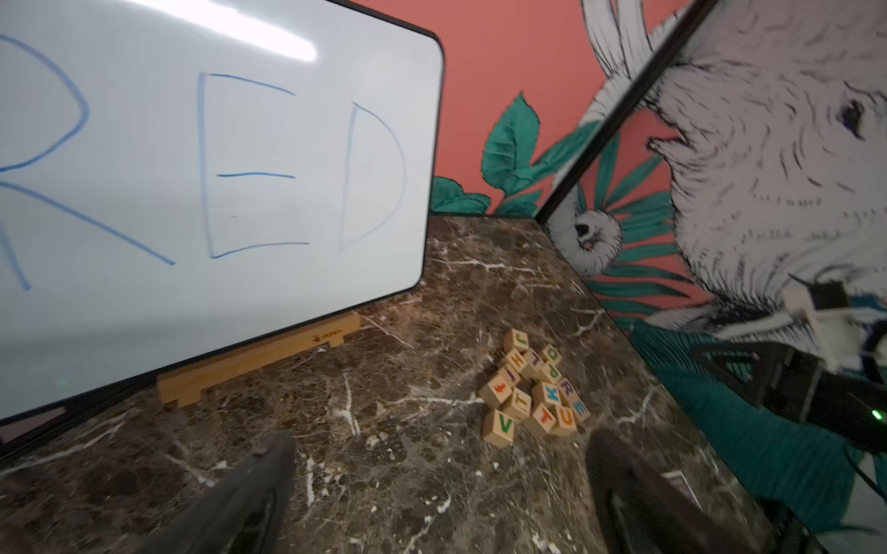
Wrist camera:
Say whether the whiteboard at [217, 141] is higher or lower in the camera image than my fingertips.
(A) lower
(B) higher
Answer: B
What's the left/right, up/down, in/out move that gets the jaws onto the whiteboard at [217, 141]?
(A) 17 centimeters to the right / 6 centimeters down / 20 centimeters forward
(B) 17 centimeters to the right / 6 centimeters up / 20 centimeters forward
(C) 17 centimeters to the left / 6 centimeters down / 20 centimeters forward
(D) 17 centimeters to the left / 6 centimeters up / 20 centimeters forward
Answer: D
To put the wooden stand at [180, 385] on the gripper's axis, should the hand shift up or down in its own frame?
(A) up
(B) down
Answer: B
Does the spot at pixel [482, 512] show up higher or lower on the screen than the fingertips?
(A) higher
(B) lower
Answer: B
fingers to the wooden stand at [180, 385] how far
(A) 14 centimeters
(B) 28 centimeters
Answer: B
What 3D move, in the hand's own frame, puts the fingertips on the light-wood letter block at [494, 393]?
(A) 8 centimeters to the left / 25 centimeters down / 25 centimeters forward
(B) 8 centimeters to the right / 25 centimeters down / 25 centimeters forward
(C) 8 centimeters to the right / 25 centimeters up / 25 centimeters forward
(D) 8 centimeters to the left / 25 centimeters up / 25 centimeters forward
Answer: B
